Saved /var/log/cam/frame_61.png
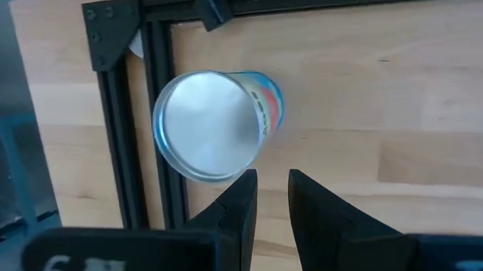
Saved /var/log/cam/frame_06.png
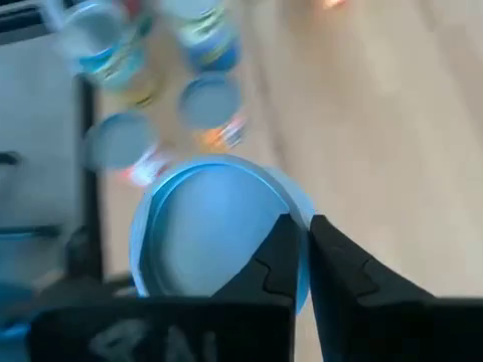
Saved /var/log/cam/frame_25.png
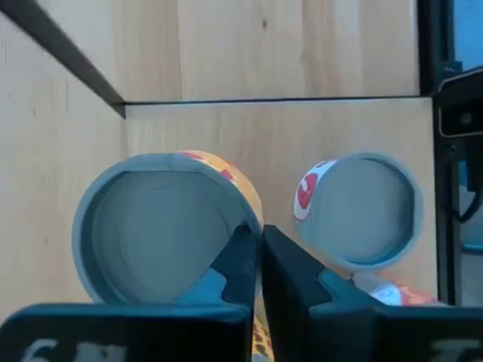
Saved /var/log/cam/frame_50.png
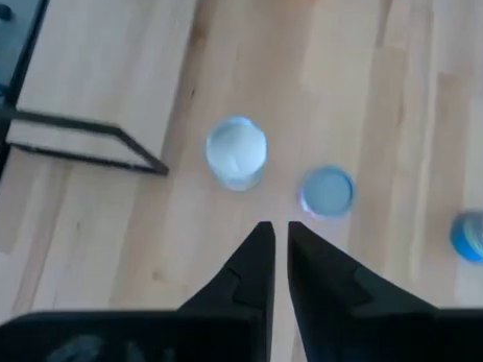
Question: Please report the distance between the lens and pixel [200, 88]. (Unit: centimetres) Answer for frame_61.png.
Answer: 14.5 centimetres

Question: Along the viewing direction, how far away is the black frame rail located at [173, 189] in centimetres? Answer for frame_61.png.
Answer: 27.2 centimetres

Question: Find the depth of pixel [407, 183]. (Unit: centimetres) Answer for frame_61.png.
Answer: 21.9 centimetres

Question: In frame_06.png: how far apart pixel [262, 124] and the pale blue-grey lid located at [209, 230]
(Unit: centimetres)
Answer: 27.6 centimetres

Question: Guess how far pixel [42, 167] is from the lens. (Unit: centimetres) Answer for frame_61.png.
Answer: 145.9 centimetres

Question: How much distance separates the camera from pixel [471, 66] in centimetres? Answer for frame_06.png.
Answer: 39.8 centimetres

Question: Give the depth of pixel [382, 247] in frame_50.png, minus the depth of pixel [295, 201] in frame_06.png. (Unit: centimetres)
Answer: 32.6 centimetres

